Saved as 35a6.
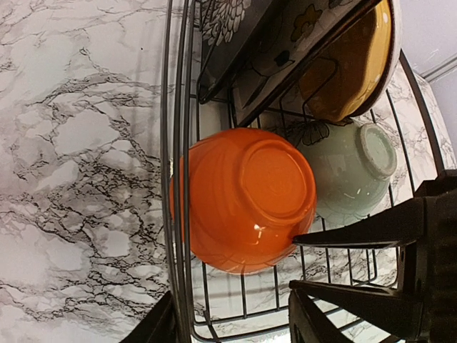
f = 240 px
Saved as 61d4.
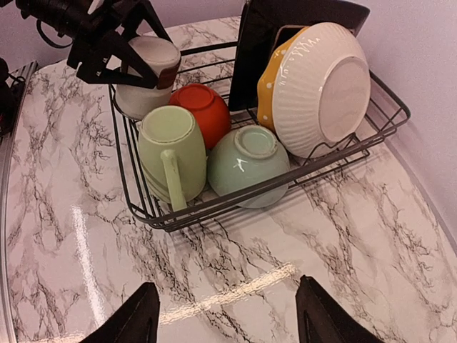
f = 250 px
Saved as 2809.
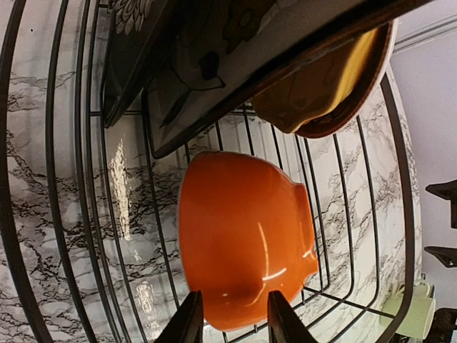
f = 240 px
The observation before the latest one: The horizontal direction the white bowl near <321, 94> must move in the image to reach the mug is left.
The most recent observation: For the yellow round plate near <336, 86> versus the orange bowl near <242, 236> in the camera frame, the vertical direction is up.
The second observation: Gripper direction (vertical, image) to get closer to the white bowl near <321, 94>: up.
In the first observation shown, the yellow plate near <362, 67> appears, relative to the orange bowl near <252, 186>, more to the right.
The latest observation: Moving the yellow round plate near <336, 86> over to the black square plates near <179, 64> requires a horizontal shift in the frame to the left.
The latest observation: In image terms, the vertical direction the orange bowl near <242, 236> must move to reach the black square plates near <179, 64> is up.
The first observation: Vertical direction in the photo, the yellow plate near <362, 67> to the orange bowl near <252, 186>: down.
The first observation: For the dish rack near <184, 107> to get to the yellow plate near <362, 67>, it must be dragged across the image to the right.
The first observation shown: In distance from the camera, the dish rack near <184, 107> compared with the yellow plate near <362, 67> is farther.
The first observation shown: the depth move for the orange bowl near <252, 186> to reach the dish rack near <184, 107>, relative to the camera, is farther
